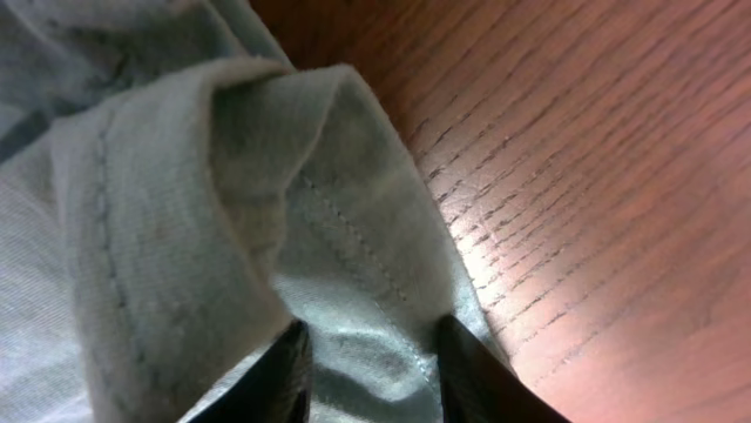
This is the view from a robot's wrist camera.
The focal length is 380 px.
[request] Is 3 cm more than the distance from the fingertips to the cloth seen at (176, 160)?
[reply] No.
